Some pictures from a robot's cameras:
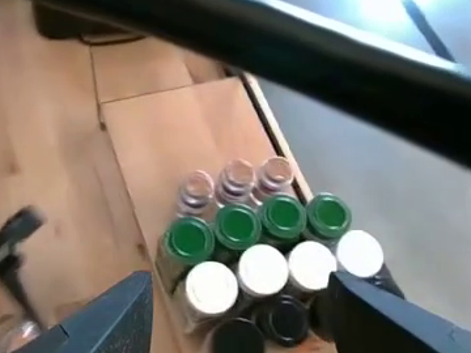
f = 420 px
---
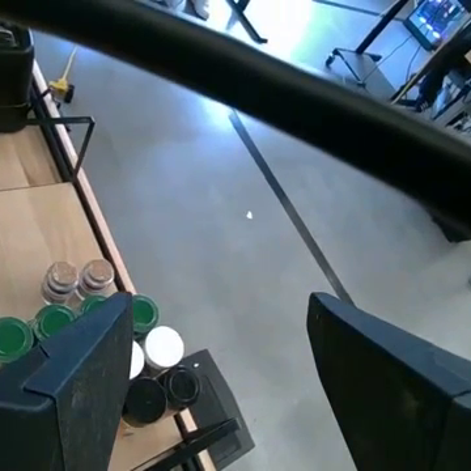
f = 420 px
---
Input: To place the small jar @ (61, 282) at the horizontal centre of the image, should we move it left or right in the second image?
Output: right
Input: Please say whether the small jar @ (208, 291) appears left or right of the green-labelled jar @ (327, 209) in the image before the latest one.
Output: left
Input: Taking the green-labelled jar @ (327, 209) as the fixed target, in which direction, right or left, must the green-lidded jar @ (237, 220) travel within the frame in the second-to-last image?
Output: right
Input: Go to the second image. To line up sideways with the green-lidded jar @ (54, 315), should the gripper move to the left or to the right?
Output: left
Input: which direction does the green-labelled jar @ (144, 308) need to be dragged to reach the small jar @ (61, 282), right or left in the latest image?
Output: left
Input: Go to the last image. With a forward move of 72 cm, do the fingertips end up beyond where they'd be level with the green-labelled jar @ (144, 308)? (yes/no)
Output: yes
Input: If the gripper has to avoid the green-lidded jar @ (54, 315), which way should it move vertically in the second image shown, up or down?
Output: up
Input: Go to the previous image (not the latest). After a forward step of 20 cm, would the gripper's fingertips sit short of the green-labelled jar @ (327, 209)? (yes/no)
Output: yes
